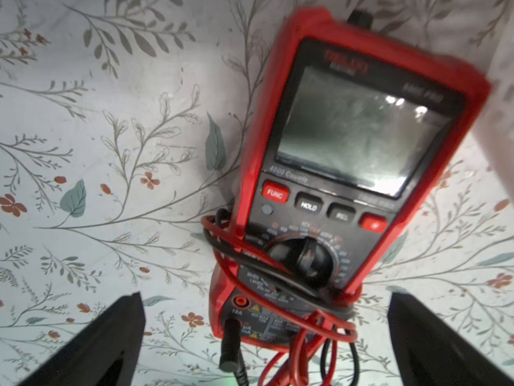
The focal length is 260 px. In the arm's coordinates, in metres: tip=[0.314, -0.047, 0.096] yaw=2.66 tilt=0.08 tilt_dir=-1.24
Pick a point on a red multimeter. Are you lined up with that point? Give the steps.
Red multimeter: pixel (368, 111)
Going straight down, the gripper lands at: (266, 239)
Offset right in the picture ≈ 0.039 m
Offset up in the picture ≈ 0.060 m
Picture right, in the arm's axes = (cos(yaw), sin(yaw)) = (cos(2.66), sin(2.66)) = (-0.886, 0.463)
Picture up, in the arm's axes = (-sin(yaw), cos(yaw)) = (-0.463, -0.886)
Move = offset right × picture right + offset up × picture up = 0.039 × (-0.886, 0.463) + 0.060 × (-0.463, -0.886) = (-0.062, -0.035) m
Target = tip + move = (0.314, -0.047) + (-0.062, -0.035) = (0.252, -0.082) m
Length of the move = √((-0.062)² + (-0.035)²) = 0.071 m
Lined up (within 0.02 m)? 0.071 ≥ 0.02, so no
